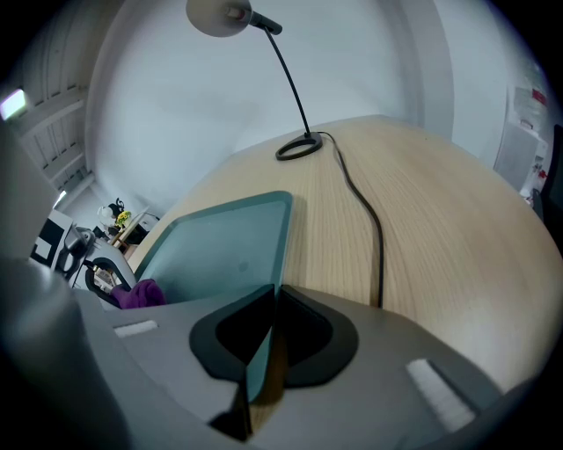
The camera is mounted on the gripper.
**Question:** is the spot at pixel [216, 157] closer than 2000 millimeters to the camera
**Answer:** yes

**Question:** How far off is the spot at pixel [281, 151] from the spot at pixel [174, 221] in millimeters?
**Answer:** 365 millimeters

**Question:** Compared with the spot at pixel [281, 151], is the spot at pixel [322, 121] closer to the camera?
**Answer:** no

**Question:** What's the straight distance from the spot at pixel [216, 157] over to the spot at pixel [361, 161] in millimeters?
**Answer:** 1030 millimeters

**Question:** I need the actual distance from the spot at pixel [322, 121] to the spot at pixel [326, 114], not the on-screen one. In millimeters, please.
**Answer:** 46 millimeters

